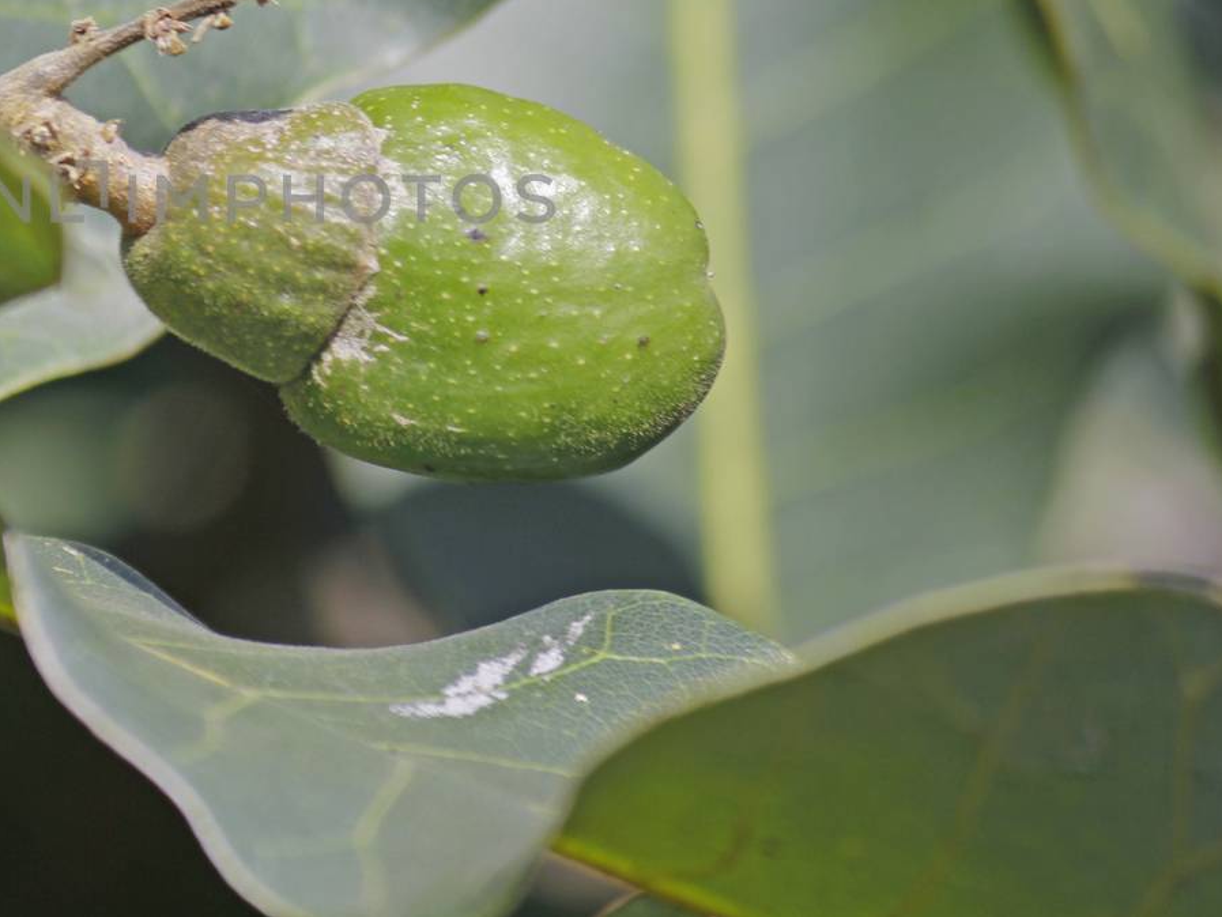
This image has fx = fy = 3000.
Q: Teleop here, how wide is the green fruit located at (x=442, y=279) so I can set the jaws?
A: About 0.017 metres.
Q: How long is the green fruit located at (x=442, y=279) please?
A: About 0.025 metres.
Q: Depth reading at the green fruit located at (x=442, y=279)?
A: About 0.130 metres.
